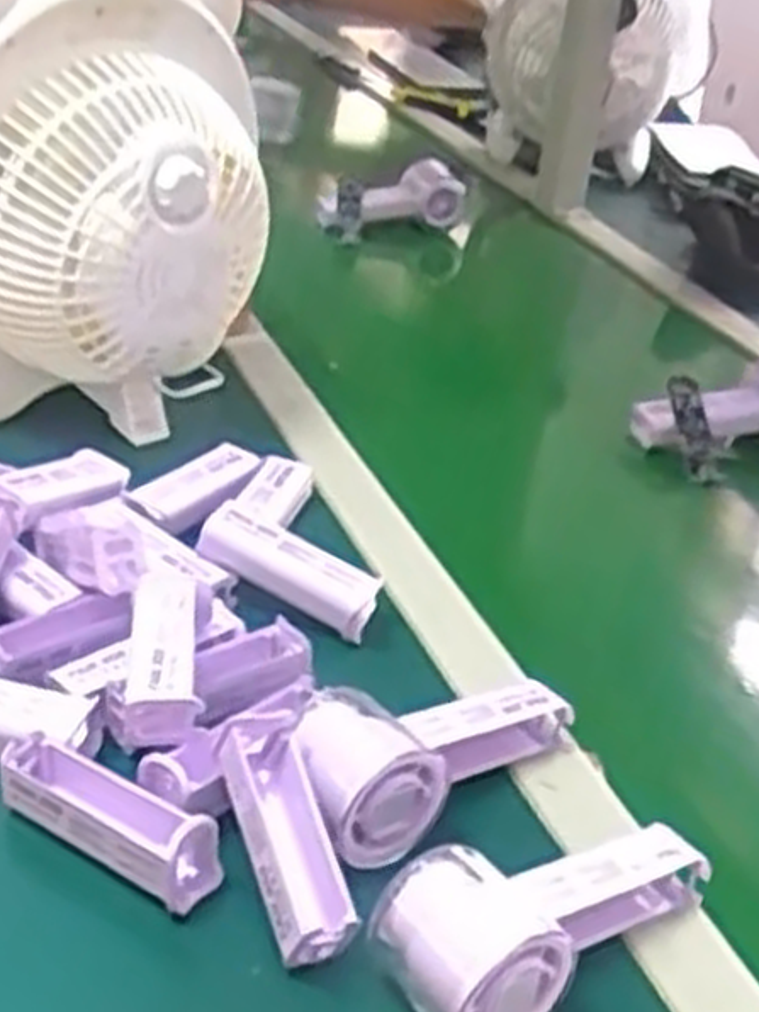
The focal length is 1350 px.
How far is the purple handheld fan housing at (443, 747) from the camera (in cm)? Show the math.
Edges: (295, 733), (566, 733)
Physical size ≈ 12.6 cm
Apparent size = 566 − 295 = 271 px
Depth = focal length × physical size / apparent size = 1350 × 12.6 / 271 = 62.8 cm
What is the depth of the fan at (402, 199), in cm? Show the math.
Edges: (314, 210), (467, 190)
Physical size ≈ 15.7 cm
Apparent size = √((467 − 314)² + (210 − 190)²) = 154 px
Depth = focal length × physical size / apparent size = 1350 × 15.7 / 154 = 137.6 cm
